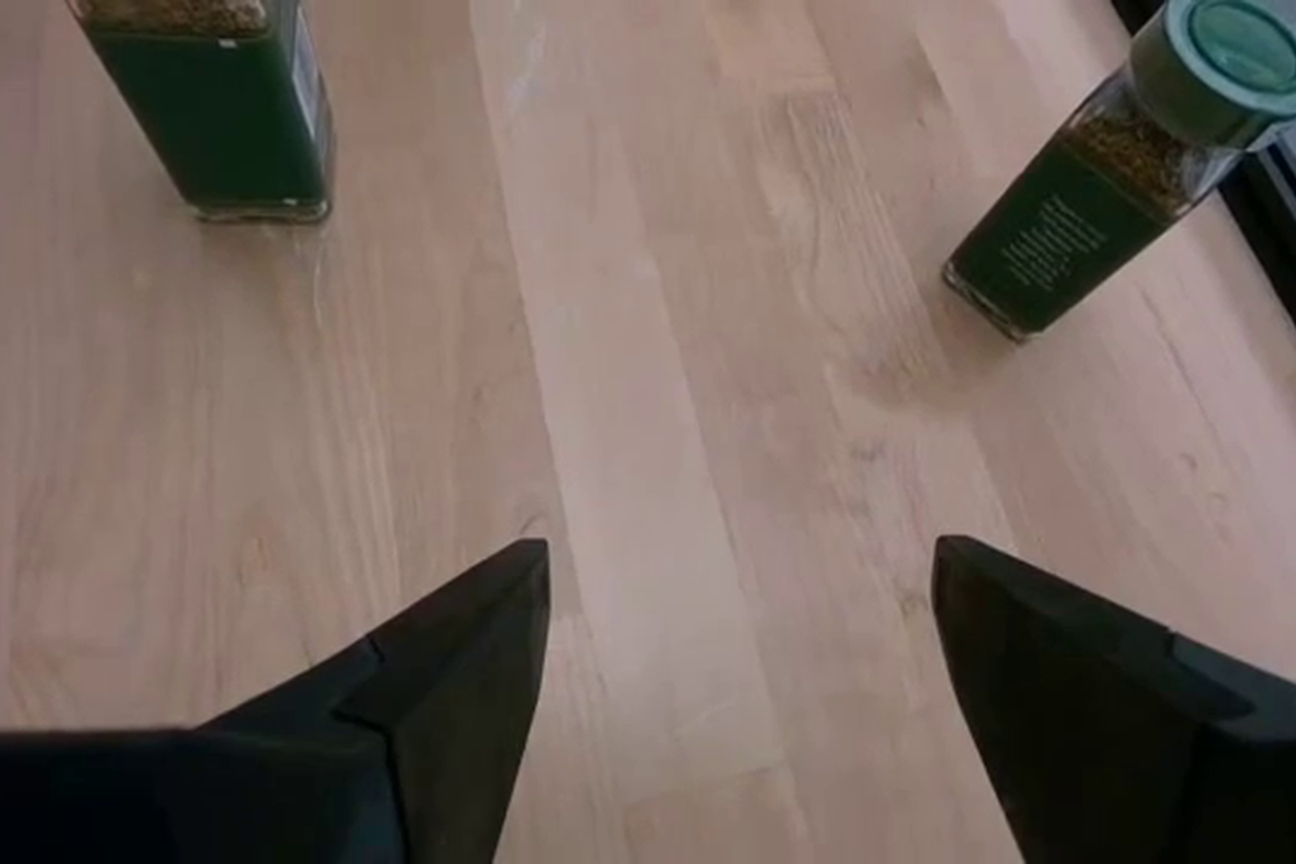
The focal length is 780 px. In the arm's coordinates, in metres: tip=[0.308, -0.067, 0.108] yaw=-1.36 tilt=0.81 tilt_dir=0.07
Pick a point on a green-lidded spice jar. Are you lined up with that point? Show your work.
Green-lidded spice jar: at (1218, 80)
Where the gripper would land if lowered vertically: (642, 682)
Offset right in the image ~ 0.125 m
Offset up in the image ~ 0.127 m
Image right, in the arm's axes = (cos(yaw), sin(yaw)) = (cos(-1.36), sin(-1.36)) = (0.209, -0.978)
Image up, in the arm's axes = (-sin(yaw), cos(yaw)) = (0.978, 0.209)
Move = offset right * image right + offset up * image up = 0.125 * (0.209, -0.978) + 0.127 * (0.978, 0.209) = (0.150, -0.096) m
Goal = tip + move = (0.308, -0.067) + (0.150, -0.096) = (0.458, -0.163) m
Length of the move = sqrt(0.150**2 + (-0.096)**2) = 0.178 m
Lined up (within 0.02 m)? 0.178 >= 0.02, so no
